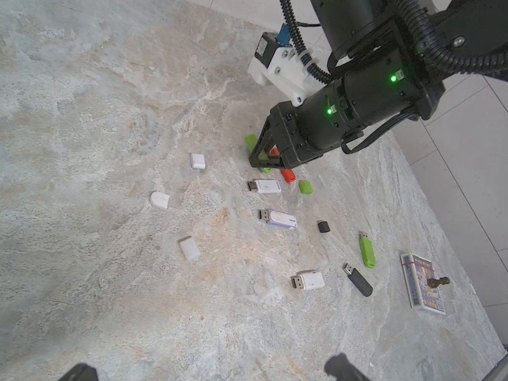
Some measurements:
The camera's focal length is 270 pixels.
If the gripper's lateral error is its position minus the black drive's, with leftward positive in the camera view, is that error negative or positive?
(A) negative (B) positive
B
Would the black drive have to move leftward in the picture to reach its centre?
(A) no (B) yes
B
